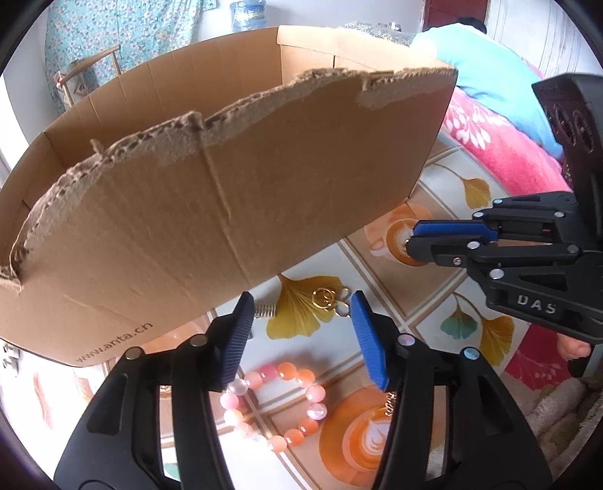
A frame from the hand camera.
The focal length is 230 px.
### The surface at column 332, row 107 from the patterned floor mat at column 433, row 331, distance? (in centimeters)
13.6 centimetres

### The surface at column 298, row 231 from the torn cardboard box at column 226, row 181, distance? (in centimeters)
5.7 centimetres

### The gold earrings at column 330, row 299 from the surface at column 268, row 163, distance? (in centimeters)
9.2 centimetres

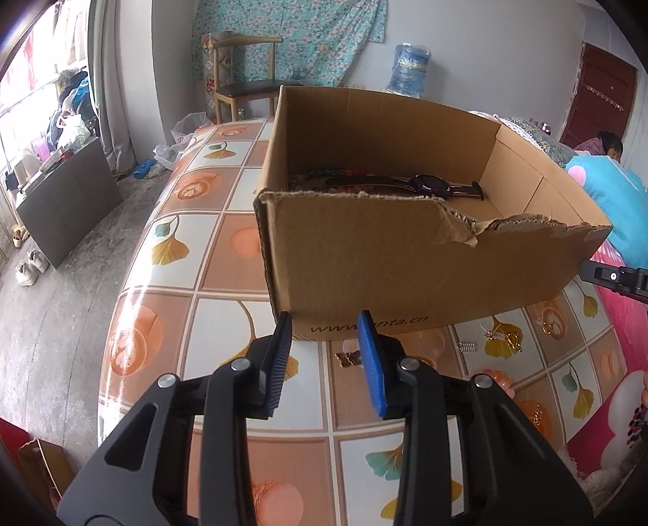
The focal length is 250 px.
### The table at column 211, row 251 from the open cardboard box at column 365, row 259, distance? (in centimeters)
16.2 centimetres

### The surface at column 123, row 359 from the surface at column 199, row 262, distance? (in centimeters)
10.8 centimetres

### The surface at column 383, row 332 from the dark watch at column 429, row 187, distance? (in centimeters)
20.6 centimetres

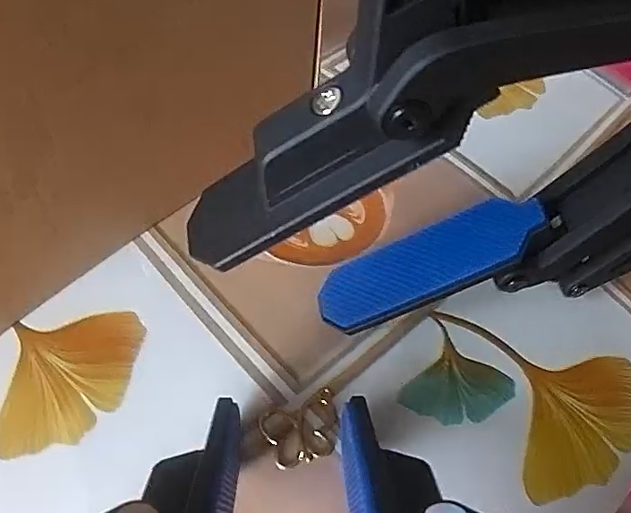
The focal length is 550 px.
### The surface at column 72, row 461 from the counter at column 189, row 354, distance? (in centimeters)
4.2 centimetres

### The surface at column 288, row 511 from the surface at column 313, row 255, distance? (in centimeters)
7.4 centimetres

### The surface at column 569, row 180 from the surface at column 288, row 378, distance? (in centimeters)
8.8 centimetres

